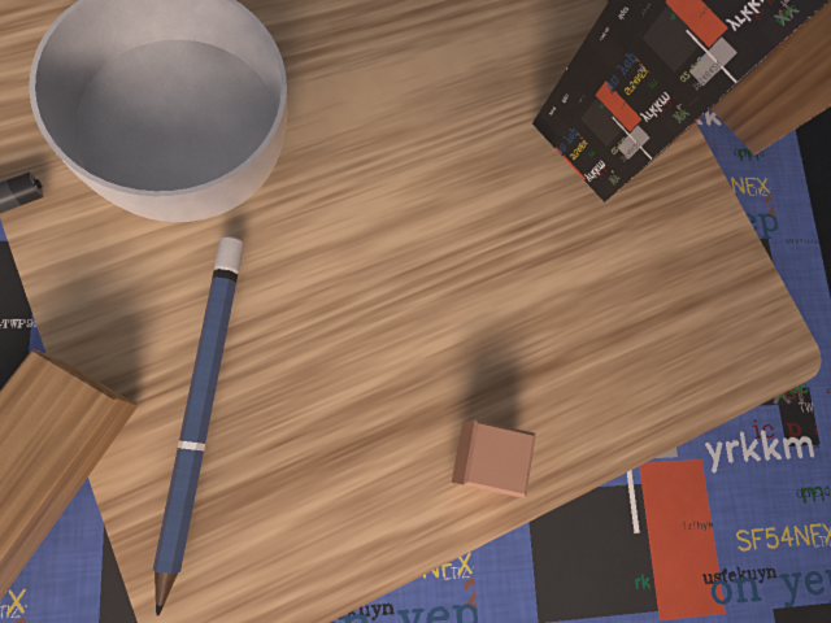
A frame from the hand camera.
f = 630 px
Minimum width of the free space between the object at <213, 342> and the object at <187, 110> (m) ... 0.010
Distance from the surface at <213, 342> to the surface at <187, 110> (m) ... 0.100
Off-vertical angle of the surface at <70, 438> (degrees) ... 90
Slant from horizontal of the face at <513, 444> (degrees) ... 0
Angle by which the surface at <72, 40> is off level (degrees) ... 88
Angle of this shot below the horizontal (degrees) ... 74
